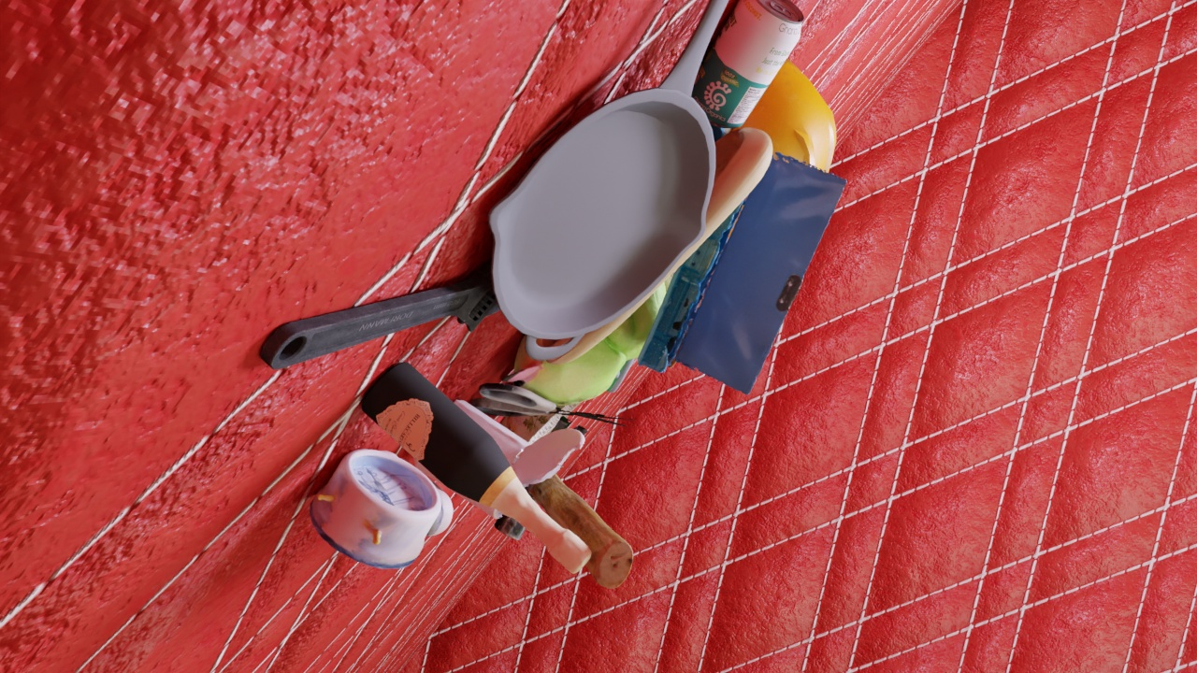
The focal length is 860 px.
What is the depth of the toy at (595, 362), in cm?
88.1
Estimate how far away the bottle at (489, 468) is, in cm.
58.2
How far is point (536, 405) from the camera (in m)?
0.851
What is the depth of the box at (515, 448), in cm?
76.2
